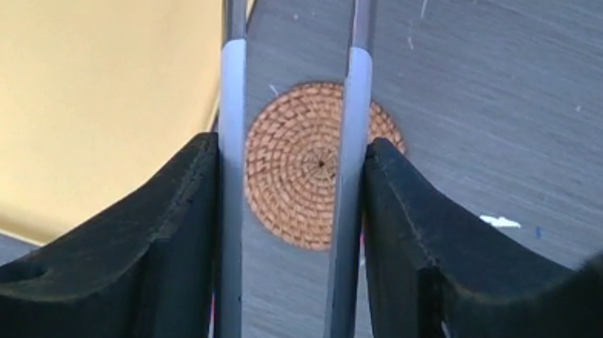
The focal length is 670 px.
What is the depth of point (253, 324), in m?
0.43
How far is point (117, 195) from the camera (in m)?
0.43
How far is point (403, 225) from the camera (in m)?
0.09
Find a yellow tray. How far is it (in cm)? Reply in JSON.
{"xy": [40, 86], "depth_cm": 43.3}
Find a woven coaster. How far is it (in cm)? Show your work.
Pixel: (299, 123)
Endpoints: (285, 239), (297, 86)
Apparent size = sqrt((297 - 285)^2 + (239 - 86)^2) = 153 px
Real size: about 9.9 cm
Distance from the camera = focal length * real size / apparent size = 670 * 9.9 / 153 = 43.4 cm
